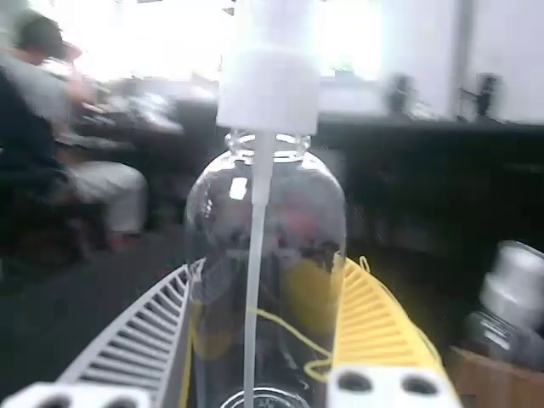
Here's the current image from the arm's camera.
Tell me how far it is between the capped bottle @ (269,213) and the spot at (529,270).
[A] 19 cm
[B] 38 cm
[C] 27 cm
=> A
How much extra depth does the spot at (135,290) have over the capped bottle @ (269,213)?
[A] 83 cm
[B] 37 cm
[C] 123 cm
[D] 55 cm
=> B
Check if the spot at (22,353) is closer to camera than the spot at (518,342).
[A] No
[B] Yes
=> A
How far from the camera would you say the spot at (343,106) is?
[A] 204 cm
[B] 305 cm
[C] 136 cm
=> A
